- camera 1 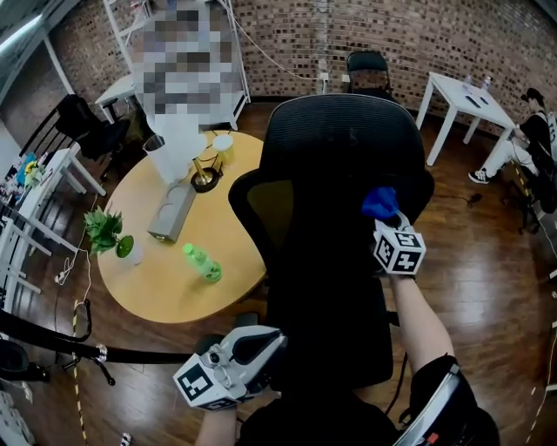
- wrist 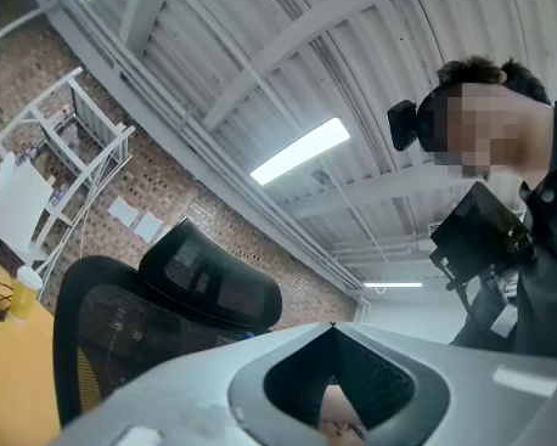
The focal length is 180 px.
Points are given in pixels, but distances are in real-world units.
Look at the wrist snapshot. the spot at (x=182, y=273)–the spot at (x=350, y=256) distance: 3.30 metres.
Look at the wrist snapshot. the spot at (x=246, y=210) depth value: 2.78 metres.
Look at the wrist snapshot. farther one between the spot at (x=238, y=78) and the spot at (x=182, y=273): The spot at (x=238, y=78).
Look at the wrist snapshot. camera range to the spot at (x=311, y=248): 3.14 metres.
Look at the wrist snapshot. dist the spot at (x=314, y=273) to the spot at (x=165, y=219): 2.71 metres.
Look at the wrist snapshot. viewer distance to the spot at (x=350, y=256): 3.21 metres.
